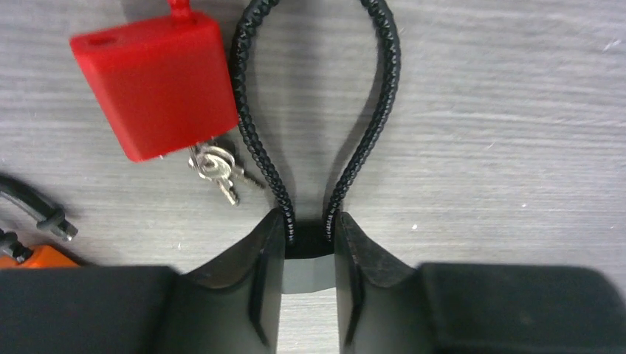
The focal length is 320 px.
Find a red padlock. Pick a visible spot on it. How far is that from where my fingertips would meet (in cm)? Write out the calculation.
Where the fingertips would meet: at (306, 217), depth ≈ 14.9 cm
Red padlock: at (153, 60), depth ≈ 7.4 cm
Forward = object depth - fingertip depth = 7.4 - 14.9 = -7.5 cm
Right of the fingertips ≈ -3.4 cm
Down from the fingertips ≈ -4.6 cm
Straight-line distance = √(forward² + right² + down²) = √((-7.5)² + (-3.4)² + (-4.6)²) = 9.4 cm
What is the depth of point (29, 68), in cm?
9.6
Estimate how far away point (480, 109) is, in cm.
12.0
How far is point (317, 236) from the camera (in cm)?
15.3
